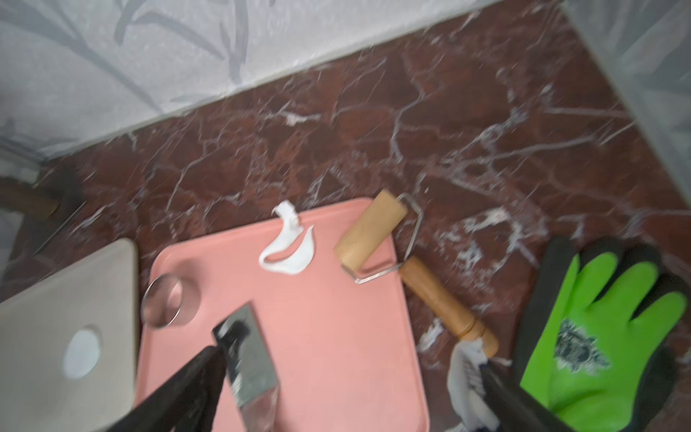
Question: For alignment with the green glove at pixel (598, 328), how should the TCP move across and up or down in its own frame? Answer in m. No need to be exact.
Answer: Right 0.24 m, then down 0.10 m.

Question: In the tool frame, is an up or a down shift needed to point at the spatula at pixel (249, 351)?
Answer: Down.

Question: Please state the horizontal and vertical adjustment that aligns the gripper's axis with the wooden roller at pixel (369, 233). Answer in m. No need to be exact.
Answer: Right 0.04 m, then down 0.05 m.

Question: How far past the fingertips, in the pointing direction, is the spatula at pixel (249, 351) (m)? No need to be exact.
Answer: Roughly 0.15 m.

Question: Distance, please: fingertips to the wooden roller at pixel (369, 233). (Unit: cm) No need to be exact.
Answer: Roughly 19 cm.

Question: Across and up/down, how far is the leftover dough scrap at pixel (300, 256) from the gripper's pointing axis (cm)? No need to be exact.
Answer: Left 5 cm, then down 11 cm.

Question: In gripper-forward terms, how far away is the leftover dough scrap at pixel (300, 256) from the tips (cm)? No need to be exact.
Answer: Roughly 22 cm.

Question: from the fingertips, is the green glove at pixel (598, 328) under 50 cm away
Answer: Yes.

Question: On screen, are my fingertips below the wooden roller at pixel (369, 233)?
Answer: Yes.

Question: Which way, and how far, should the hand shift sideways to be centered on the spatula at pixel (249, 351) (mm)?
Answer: Left 119 mm.

